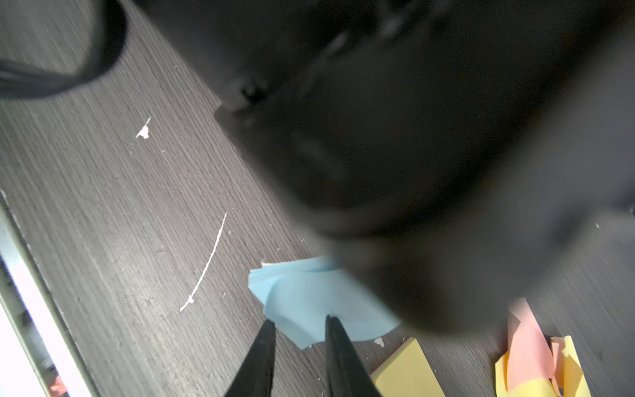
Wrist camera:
How far is the spot at pixel <42, 339> to the spot at pixel <128, 373>? [cm] Roughly is fine.
Answer:
6
Which is farther away in this picture, the spot at pixel <42, 339> or the spot at pixel <86, 120>?
Answer:
spot at pixel <86, 120>
depth from camera for the spot at pixel <121, 252>
[cm] Roughly is fine.
Answer:
17
